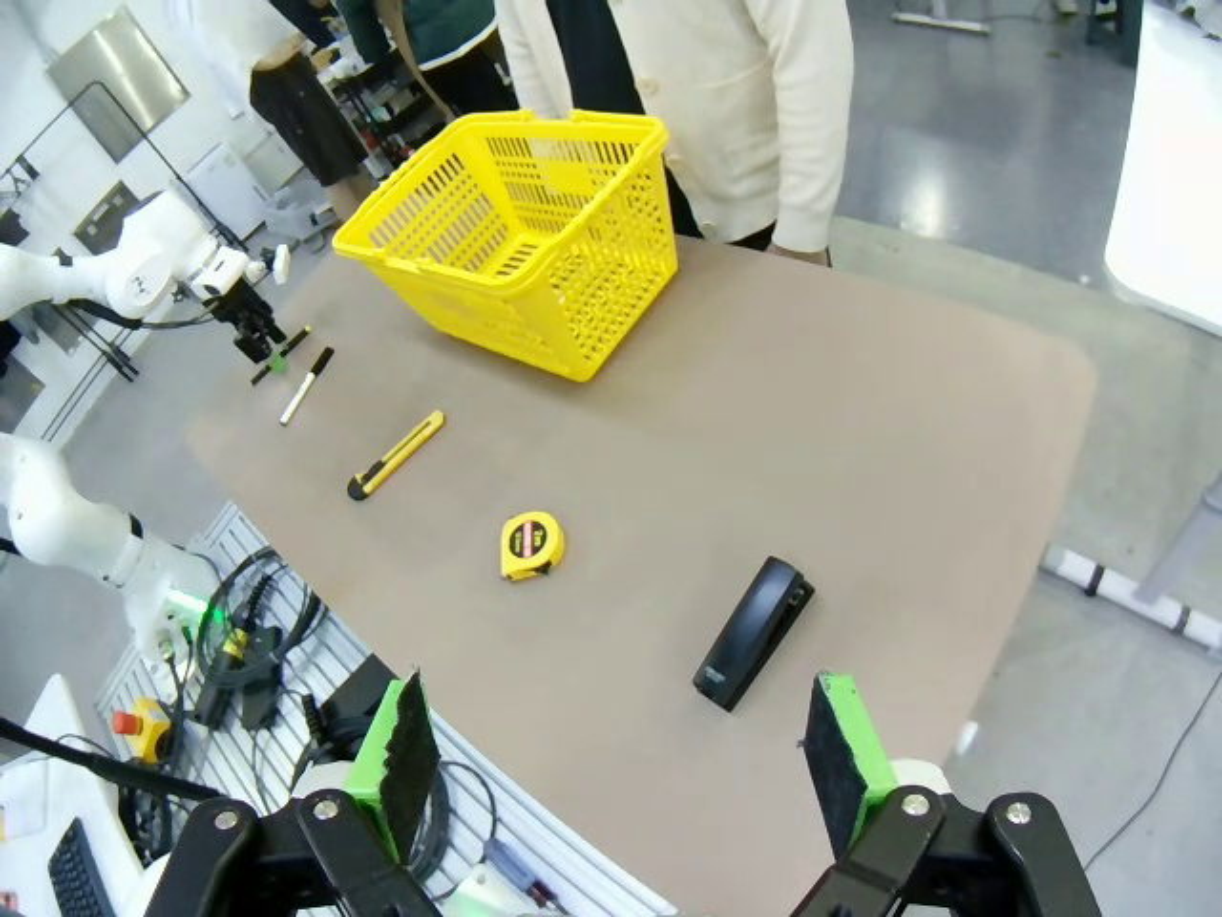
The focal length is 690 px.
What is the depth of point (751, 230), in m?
0.905
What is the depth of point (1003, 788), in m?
1.114
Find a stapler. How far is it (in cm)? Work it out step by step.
Pixel: (755, 633)
Edges: (708, 699), (795, 569)
Apparent span = √((795 - 708)² + (699 - 569)²) = 156 px
Physical span ≈ 11.5 cm
Distance from the camera = focal length × physical span / apparent span = 690 × 11.5 / 156 = 50.9 cm
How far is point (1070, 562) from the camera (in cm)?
125.6
